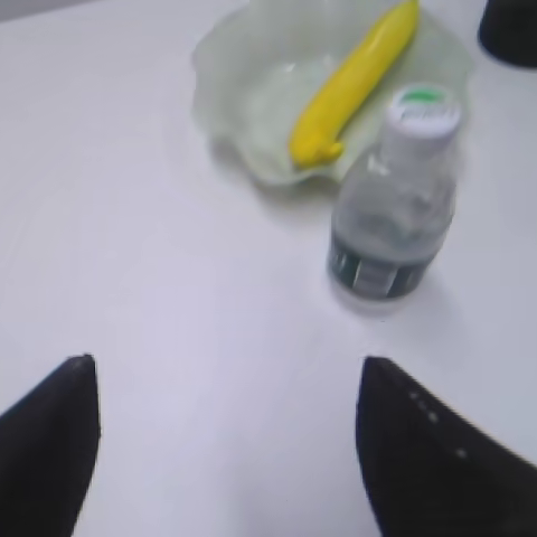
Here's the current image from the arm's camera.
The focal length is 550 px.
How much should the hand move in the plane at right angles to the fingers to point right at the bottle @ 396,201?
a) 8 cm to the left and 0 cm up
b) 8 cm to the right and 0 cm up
b)
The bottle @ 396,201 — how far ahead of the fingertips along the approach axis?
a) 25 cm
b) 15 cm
b)
